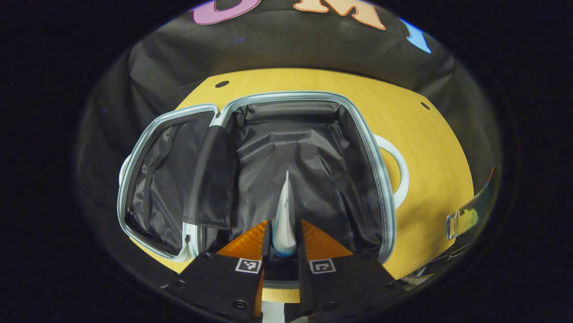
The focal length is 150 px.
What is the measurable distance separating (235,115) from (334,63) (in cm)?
47.1

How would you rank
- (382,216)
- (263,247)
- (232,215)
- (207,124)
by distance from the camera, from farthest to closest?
(207,124) → (232,215) → (382,216) → (263,247)

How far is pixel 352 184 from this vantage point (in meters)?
0.20

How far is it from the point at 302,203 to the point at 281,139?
13.3 centimetres

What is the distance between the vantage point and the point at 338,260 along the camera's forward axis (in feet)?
0.20

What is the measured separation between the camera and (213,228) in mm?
145

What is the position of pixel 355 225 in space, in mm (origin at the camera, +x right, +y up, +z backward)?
(94, -97, -164)

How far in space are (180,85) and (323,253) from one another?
2.703ft

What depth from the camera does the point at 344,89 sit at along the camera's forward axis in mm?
369

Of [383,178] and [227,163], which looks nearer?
[383,178]

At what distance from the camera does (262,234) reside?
0.349 ft

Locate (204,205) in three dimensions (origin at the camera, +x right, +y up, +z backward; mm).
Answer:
(-97, -55, -143)

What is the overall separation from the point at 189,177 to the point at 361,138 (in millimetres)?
277

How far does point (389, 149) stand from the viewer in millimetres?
186

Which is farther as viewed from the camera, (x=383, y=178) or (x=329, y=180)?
(x=329, y=180)

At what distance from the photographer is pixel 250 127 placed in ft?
0.87

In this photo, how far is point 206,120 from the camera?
241mm

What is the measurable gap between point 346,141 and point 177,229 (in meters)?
0.33

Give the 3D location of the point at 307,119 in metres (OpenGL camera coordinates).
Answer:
(0.040, 0.097, -0.261)

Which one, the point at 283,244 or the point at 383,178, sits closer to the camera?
the point at 283,244

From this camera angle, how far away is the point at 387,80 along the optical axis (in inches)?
16.42

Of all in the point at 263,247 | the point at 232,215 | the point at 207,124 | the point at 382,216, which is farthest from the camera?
the point at 207,124

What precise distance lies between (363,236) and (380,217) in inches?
1.41
